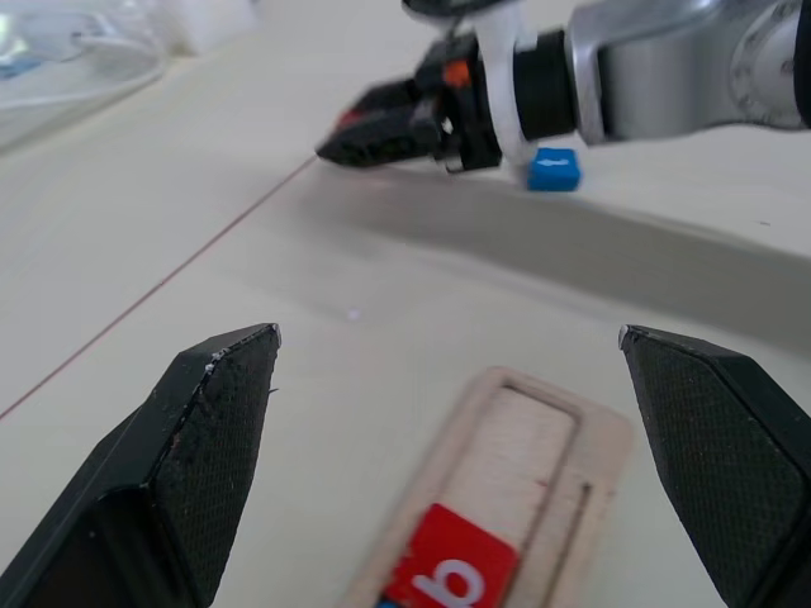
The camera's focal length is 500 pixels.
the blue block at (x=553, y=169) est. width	2.8cm
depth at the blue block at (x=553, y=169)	26.8cm
